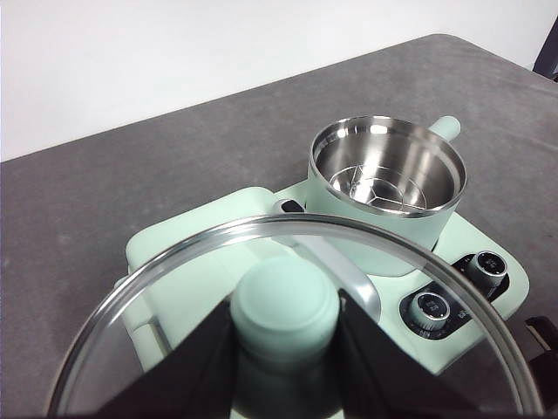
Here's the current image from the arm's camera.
**From where this photo was taken, how far away is point (x=23, y=394)? [mm]**
~362mm.

**What's the z-distance of the small steamer at (x=388, y=187) from the camera? [mm]**
~458mm.

**How far would I have to move to get from point (x=23, y=394) to the small steamer at (x=388, y=187) in a straight line? [mm]**
~420mm.

**Distance of point (x=98, y=236) relative to point (x=323, y=71)? [mm]**
~557mm.

**Estimate the true distance between point (x=65, y=319) and point (x=418, y=313). [mm]**
~355mm.

**From where the camera sits, does point (x=98, y=236) lie nearer than point (x=65, y=319)?**
No.

**How far is point (x=418, y=313) from where the picture was taken? [mm]**
~359mm.

**Looking at this photo, is point (x=510, y=281) farther from the camera than point (x=323, y=71)?**
No.

